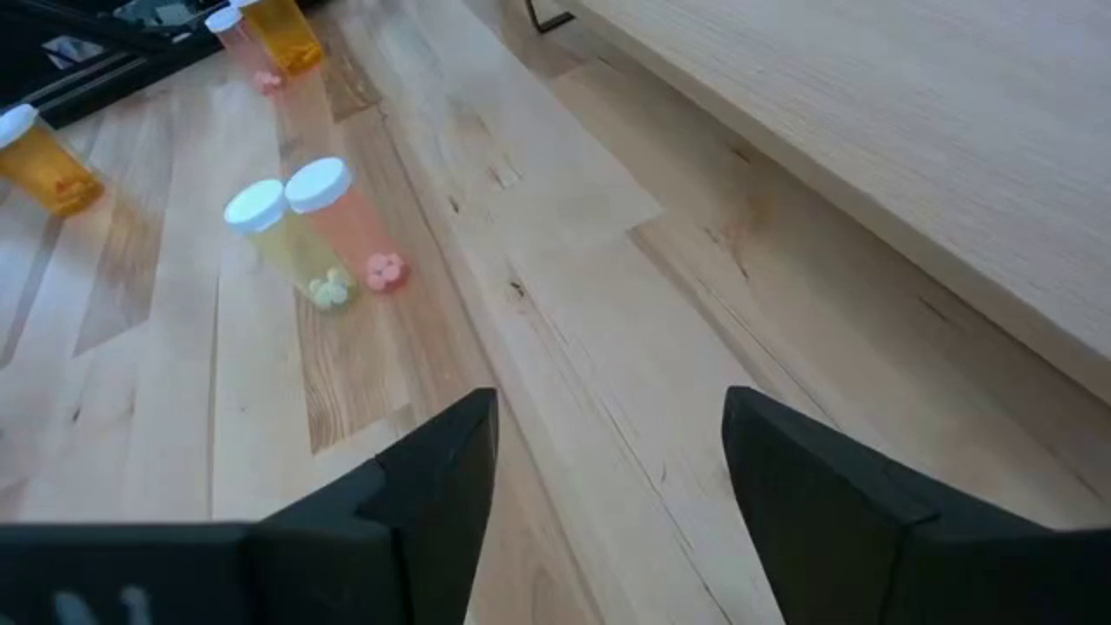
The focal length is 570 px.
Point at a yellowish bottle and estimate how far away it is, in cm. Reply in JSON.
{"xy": [275, 228], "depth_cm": 23.4}
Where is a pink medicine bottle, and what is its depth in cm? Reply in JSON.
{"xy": [325, 198], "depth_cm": 22.3}
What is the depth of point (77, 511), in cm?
24.0
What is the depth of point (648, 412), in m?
0.192
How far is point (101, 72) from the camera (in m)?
0.575
